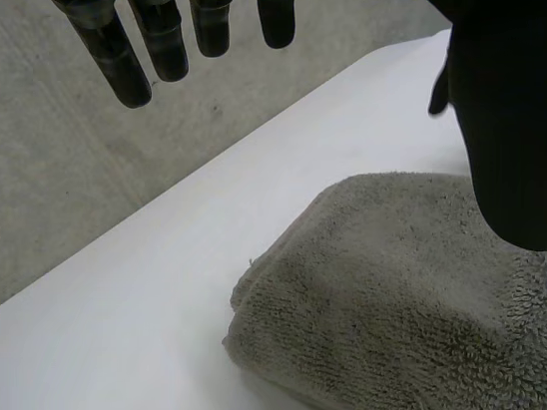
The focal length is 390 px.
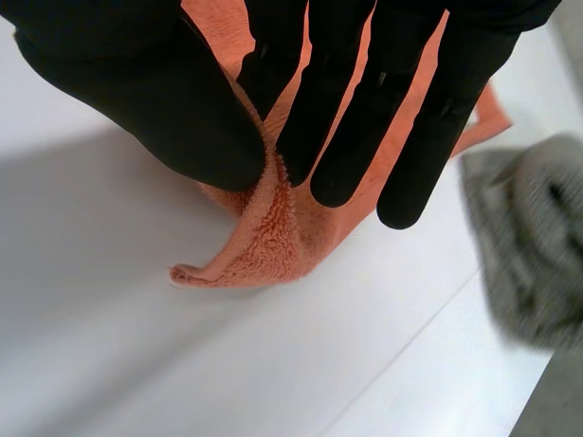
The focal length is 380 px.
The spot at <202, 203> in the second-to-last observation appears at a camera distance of 56.6 cm.
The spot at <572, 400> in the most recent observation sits 78.7 cm from the camera.
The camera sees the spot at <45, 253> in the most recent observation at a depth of 15.7 cm.
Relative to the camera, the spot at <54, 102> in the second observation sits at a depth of 16.3 cm.
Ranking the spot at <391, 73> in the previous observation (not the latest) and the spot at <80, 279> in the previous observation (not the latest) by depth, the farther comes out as the spot at <391, 73> in the previous observation (not the latest).
